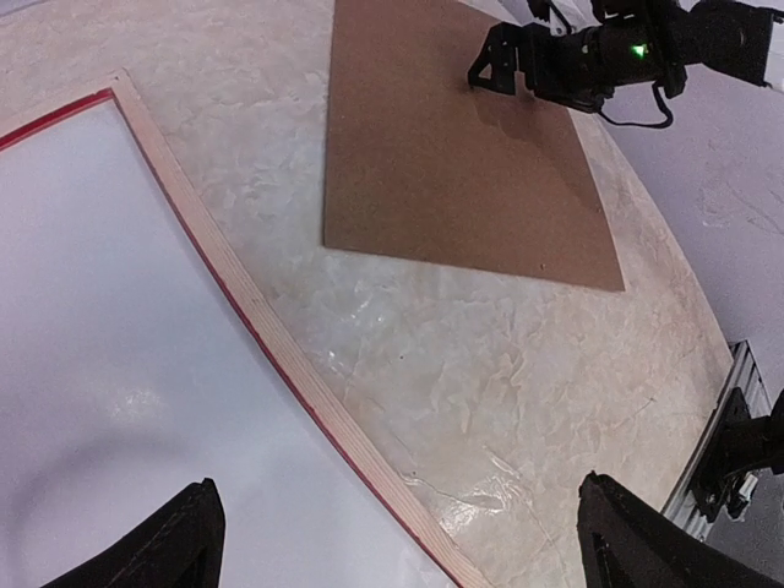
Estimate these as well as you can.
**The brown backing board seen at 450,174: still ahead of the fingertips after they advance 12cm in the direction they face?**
Yes

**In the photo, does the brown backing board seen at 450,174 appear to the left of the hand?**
No

